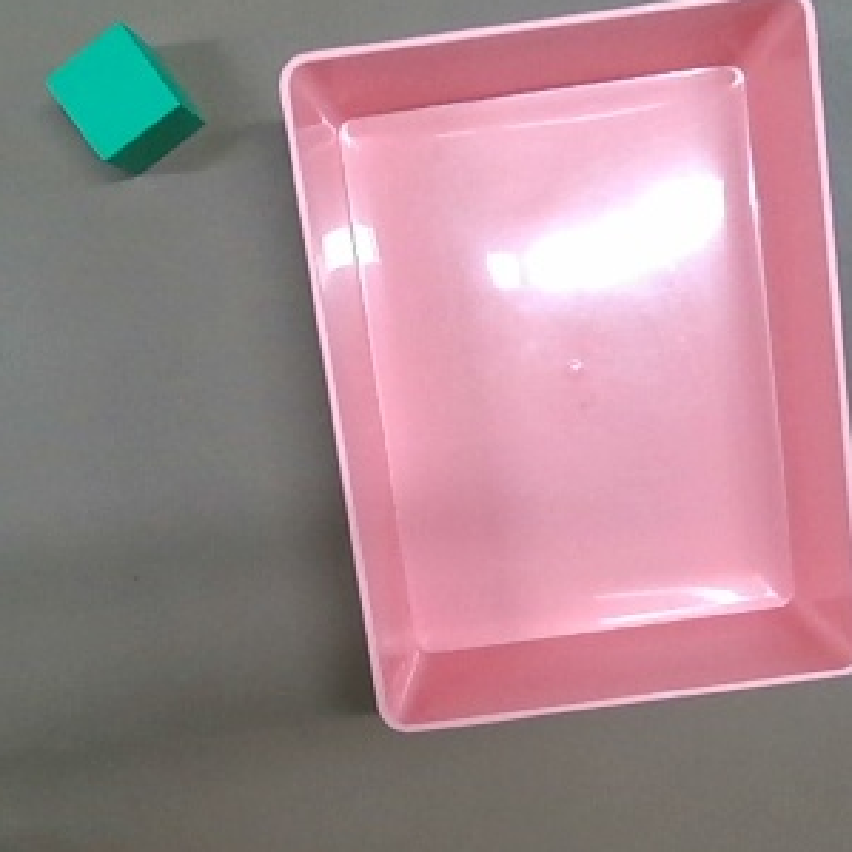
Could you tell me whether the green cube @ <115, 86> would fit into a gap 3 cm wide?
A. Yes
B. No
B. No
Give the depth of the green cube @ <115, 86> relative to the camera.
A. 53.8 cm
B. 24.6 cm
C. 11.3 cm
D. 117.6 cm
A. 53.8 cm
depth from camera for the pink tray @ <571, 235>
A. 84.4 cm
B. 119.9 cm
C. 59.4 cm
C. 59.4 cm
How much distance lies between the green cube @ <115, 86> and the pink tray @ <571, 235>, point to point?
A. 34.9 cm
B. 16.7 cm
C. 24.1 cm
C. 24.1 cm
